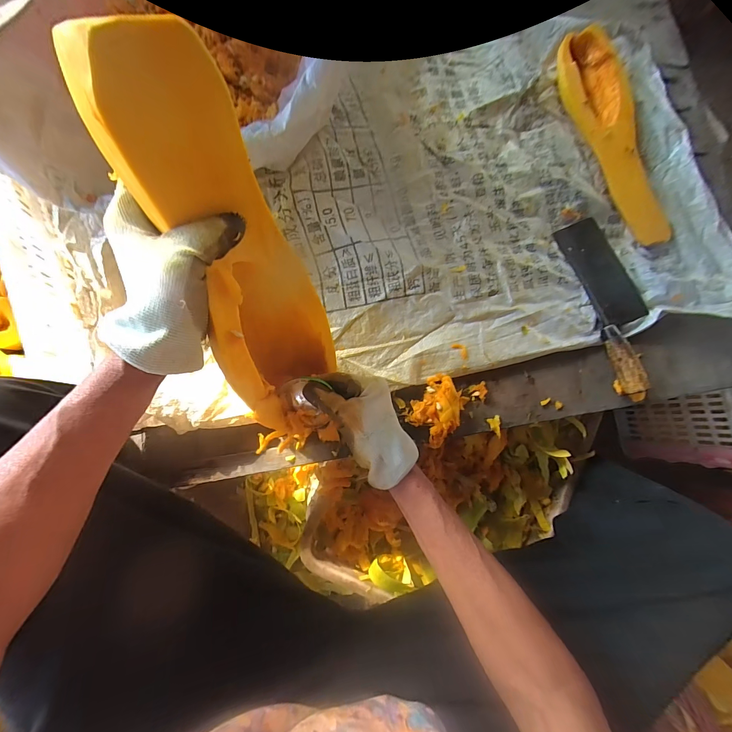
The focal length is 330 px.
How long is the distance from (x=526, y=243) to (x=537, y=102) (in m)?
0.210

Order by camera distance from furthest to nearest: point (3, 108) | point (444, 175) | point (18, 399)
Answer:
point (444, 175) → point (3, 108) → point (18, 399)

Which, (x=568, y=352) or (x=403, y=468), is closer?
(x=403, y=468)

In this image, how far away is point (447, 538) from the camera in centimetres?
30.1

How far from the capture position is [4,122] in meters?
0.296

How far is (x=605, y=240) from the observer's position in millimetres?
471

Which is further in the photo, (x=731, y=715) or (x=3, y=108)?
(x=731, y=715)

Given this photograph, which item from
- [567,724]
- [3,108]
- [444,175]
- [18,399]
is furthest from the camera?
[444,175]

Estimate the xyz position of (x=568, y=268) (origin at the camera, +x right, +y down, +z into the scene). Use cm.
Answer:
(28.9, -14.0, 47.0)

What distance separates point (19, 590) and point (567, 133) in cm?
74.8

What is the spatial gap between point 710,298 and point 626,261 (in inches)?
4.47

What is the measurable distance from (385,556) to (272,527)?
1.035 ft

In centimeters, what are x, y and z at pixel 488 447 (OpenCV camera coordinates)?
(18.7, 12.4, 50.2)

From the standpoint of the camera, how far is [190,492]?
2.238 feet

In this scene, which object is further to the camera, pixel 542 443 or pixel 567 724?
pixel 542 443

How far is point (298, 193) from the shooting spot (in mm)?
423

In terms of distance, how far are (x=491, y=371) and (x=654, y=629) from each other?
290mm

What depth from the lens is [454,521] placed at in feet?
0.997

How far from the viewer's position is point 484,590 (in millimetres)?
283

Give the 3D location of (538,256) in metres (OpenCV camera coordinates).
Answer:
(0.242, -0.153, 0.462)

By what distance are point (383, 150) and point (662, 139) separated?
1.325ft

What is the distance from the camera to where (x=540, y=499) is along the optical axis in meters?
0.511

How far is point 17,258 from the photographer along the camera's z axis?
446 millimetres
